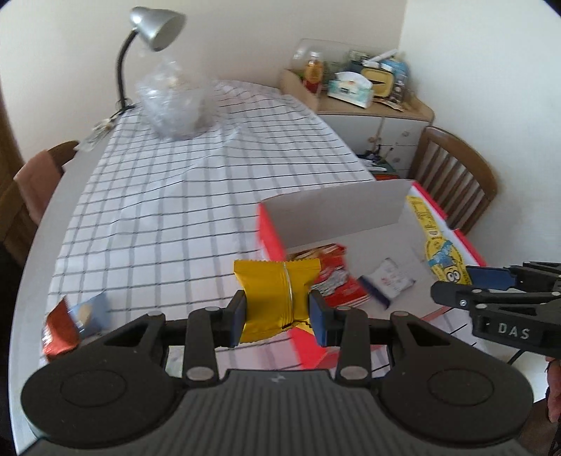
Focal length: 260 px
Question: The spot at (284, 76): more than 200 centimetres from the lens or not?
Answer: No

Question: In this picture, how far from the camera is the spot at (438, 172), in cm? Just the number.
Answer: 98.0

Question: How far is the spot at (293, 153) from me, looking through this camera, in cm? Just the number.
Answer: 64.4

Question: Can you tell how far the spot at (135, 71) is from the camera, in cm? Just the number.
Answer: 76.5

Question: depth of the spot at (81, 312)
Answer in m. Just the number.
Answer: 0.295

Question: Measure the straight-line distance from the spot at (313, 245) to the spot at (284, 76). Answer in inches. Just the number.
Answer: 33.6

